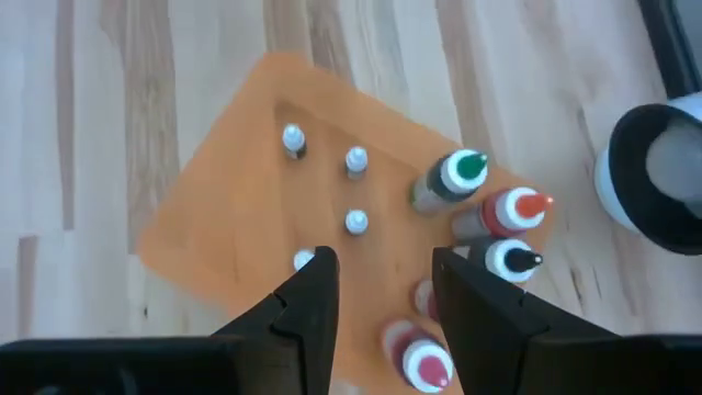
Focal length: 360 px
* **remaining fingertip advance to the white cap at (357, 218):** 164 mm.
* **the white cap at (357, 218) horizontal offset from tool tip:** Left 7 mm.
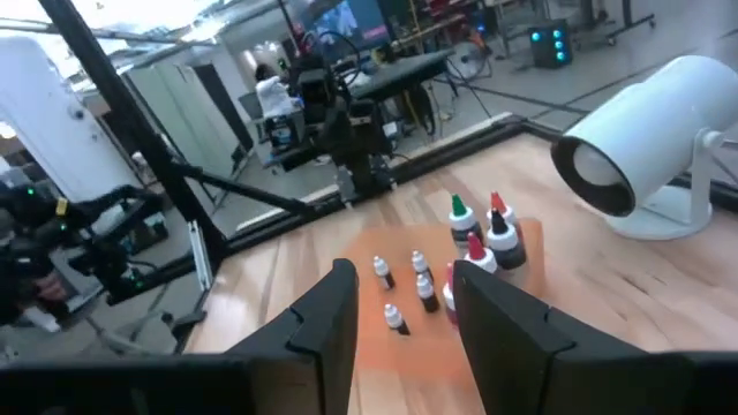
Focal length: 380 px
* **remaining fingertip advance to the white cap at (393, 317):** 244 mm.
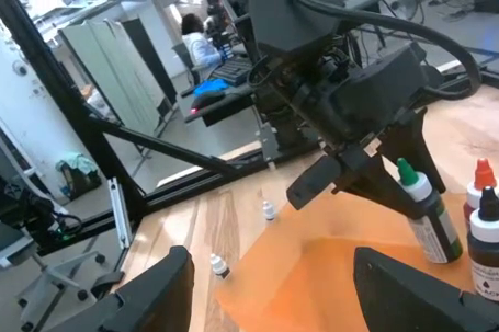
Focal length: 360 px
* **remaining fingertip advance to the dark bottle at (496, 244):** 132 mm.
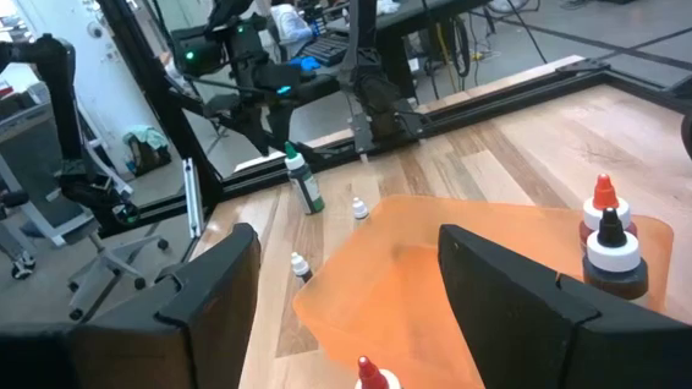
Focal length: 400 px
* **remaining fingertip advance to the orange-red cap at (605, 198):** 155 mm.
